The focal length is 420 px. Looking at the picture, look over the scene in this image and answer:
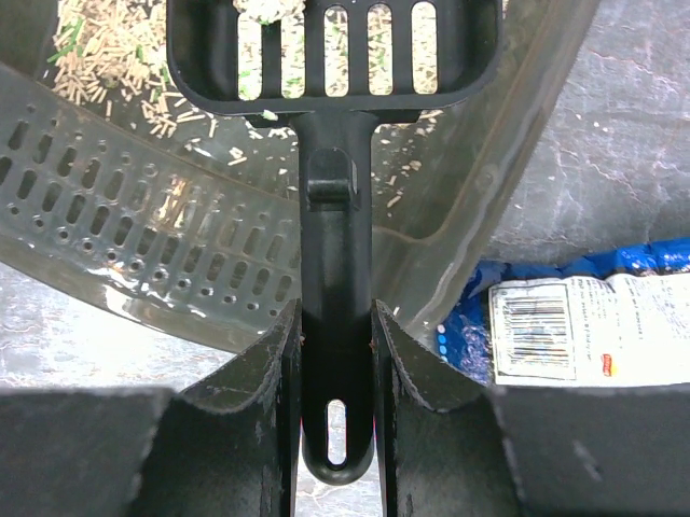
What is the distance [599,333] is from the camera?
0.705ft

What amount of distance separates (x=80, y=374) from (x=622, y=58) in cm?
38.8

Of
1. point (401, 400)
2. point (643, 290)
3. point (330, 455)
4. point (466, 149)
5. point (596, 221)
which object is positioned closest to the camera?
point (401, 400)

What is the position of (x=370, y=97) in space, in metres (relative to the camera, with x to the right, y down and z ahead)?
(0.008, -0.050, 0.129)

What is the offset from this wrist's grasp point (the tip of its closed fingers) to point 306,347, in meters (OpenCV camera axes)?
(-0.009, 0.009, -0.019)

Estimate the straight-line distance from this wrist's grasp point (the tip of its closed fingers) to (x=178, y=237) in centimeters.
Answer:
7.7

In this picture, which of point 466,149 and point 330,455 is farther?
point 466,149

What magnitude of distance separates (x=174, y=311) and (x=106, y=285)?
0.03m

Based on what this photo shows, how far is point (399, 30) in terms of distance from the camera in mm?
140

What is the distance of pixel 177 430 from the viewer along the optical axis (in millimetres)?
40

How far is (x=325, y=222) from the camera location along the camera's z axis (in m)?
0.13

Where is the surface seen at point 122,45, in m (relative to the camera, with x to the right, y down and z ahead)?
(-0.120, -0.116, 0.226)

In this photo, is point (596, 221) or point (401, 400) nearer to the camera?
point (401, 400)

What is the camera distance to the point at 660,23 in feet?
0.87

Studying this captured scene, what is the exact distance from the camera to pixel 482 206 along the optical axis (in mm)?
180

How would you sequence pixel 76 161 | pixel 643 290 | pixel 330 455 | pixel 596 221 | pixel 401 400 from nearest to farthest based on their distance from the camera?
1. pixel 401 400
2. pixel 330 455
3. pixel 76 161
4. pixel 643 290
5. pixel 596 221

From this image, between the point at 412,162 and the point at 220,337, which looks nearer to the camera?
the point at 220,337

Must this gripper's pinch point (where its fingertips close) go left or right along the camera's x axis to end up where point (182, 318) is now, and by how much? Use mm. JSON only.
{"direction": "left", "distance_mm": 68}

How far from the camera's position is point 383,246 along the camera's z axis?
19.0 centimetres

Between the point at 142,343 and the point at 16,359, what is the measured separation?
0.234ft

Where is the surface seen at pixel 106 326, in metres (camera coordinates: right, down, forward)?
(-0.139, 0.040, 0.246)

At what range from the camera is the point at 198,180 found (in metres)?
0.18

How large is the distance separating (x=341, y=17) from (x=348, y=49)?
0.044ft

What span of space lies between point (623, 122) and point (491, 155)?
0.523 feet

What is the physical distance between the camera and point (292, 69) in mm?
141

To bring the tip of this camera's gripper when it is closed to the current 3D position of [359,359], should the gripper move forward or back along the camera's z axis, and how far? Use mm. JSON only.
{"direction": "back", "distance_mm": 20}

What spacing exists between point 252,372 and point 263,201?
108 mm
